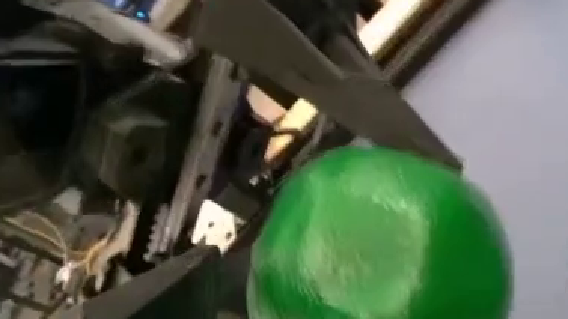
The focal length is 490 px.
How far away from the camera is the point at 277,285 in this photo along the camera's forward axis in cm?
10.2

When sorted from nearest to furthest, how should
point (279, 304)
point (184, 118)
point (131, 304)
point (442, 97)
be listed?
point (131, 304) < point (279, 304) < point (184, 118) < point (442, 97)

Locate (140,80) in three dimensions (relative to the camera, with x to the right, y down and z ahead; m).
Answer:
(-0.042, -0.024, 0.156)

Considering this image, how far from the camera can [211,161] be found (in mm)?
172

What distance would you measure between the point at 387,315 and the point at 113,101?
10.5 cm

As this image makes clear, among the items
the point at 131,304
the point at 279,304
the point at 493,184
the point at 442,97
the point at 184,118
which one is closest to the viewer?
the point at 131,304

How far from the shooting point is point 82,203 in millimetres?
163

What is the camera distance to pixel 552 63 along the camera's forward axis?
335 mm

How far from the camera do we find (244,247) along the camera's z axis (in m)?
0.53

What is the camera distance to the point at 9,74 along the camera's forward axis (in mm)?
129

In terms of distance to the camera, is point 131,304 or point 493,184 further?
point 493,184

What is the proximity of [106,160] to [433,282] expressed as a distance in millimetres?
106

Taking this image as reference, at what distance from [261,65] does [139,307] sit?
0.07 meters

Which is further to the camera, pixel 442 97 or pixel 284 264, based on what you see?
pixel 442 97

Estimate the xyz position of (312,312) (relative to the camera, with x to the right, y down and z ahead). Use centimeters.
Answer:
(0.6, 3.0, 9.6)

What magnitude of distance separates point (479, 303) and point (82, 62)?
123mm

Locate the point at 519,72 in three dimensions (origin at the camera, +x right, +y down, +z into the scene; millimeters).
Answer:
(180, -67, 358)

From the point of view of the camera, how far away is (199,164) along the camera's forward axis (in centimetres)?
17.0

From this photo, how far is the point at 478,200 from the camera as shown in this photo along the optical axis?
3.87 inches

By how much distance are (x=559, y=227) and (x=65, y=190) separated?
24.5cm

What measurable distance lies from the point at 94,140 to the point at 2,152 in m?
0.03

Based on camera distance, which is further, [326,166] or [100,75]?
[100,75]

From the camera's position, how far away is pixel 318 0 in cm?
15.2
